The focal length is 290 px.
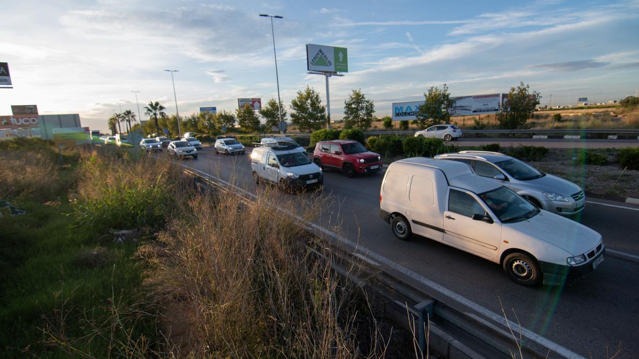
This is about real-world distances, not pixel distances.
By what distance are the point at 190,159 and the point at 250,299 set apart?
24.3m

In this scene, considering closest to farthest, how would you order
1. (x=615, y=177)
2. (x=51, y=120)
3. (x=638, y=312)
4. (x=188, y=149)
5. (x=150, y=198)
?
(x=638, y=312) → (x=150, y=198) → (x=615, y=177) → (x=188, y=149) → (x=51, y=120)

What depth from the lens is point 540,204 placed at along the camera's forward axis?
22.4ft

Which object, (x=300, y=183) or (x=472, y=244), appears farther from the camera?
(x=300, y=183)

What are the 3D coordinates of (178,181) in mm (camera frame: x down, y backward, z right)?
(53, -9680, -4697)

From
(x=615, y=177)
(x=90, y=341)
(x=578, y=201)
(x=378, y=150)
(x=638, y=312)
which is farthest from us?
(x=378, y=150)

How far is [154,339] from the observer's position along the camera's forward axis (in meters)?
3.73

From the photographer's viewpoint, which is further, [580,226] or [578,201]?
[578,201]

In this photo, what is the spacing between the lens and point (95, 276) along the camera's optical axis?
5.09 m

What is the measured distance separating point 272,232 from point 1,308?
409 cm

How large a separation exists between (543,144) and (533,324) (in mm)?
21343

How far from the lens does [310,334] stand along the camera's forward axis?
3.07 m

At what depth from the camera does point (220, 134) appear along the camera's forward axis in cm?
5712

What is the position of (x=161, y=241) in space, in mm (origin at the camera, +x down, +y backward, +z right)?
(1291, -6039, -3283)

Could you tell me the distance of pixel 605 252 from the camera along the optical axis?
5.48m

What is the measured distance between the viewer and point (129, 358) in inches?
123

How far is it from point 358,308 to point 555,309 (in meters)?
2.76

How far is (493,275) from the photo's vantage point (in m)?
4.96

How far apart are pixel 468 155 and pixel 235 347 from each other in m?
7.94

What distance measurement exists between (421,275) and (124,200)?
302 inches

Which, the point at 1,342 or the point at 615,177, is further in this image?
the point at 615,177

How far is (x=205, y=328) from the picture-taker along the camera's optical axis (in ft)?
9.75

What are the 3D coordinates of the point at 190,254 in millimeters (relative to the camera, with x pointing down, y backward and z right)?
(1022, -3967, -1758)
